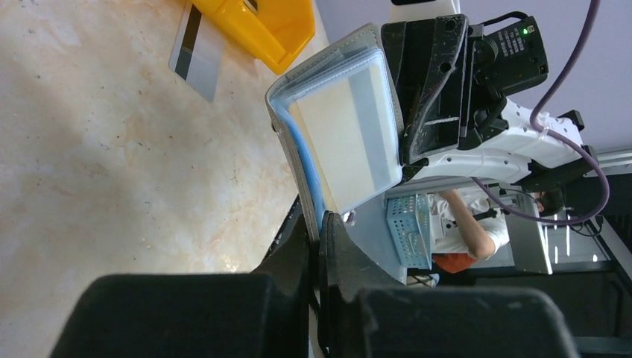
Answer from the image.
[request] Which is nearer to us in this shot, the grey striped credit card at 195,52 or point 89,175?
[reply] point 89,175
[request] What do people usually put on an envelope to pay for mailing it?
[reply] a postage stamp
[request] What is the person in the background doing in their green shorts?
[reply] The person's shorts are orange, not green.
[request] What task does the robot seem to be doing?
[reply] handling a wallet or card holder
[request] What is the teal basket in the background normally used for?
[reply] storing or carrying items
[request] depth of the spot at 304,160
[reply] 0.117 meters
